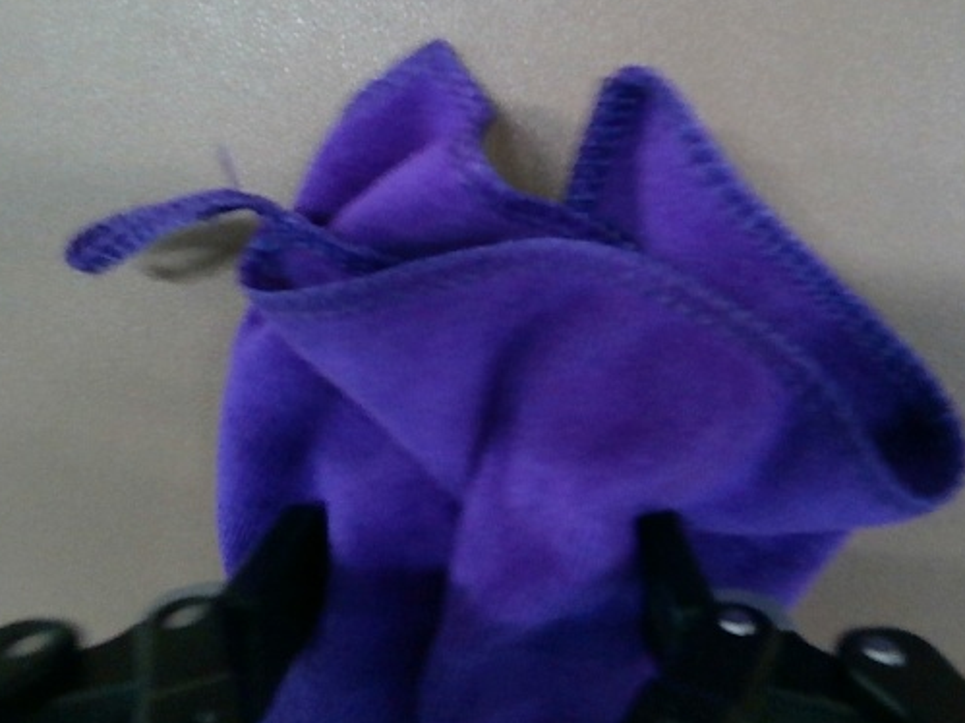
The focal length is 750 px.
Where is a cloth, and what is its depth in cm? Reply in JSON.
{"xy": [499, 372], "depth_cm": 12.9}
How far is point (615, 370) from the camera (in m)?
0.127
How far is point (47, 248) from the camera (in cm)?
16.0
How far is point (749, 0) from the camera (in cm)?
14.2
